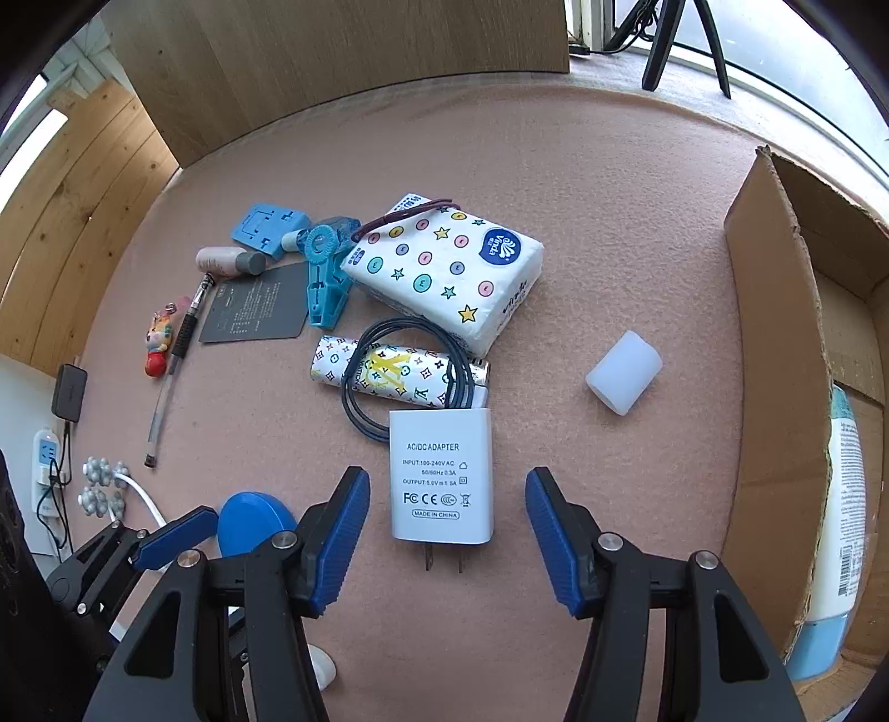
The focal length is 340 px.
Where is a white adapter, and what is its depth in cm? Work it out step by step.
Location: (439, 450)
Opposite edges: (390, 477), (492, 476)
Apparent span = sqrt((492 - 390)**2 + (477 - 476)**2) = 102 px
Physical span ~ 3.5 cm
Depth = focal length * physical span / apparent span = 340 * 3.5 / 102 = 11.7 cm
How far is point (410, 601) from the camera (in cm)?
12.4
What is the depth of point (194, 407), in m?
0.18
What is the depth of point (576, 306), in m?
0.14
